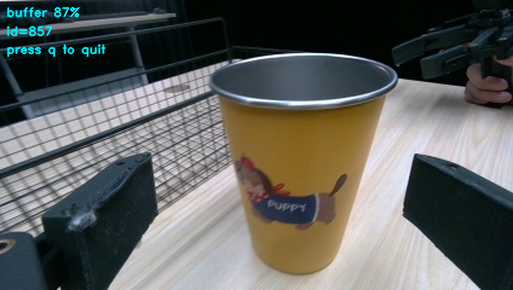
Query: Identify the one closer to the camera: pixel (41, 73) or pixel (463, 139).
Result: Pixel (463, 139).
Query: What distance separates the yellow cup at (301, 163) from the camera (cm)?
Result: 10.7 centimeters.
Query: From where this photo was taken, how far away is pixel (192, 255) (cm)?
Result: 17.2 centimeters.
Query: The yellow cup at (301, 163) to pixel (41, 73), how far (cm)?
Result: 219.3 centimeters.
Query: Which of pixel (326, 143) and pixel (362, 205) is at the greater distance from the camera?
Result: Pixel (362, 205).
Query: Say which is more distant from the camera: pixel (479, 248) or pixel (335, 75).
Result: Pixel (335, 75).
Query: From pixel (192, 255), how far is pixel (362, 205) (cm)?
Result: 13.0 centimeters.
